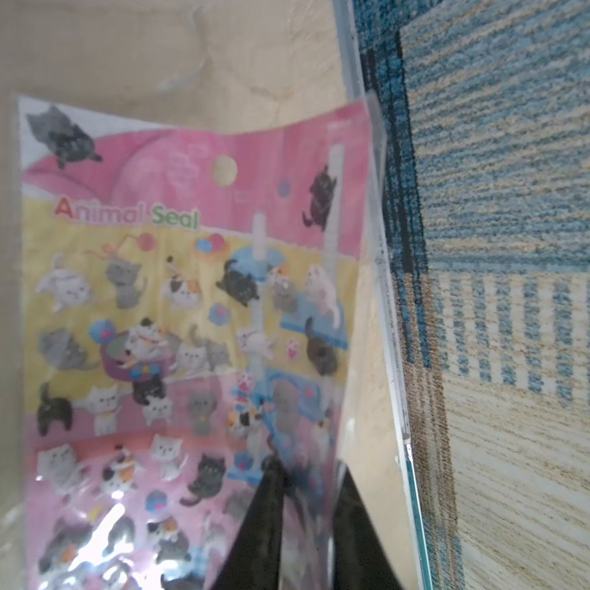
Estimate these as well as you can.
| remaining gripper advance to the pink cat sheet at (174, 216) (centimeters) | 3.8 |
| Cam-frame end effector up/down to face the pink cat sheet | up |
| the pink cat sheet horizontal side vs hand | left |
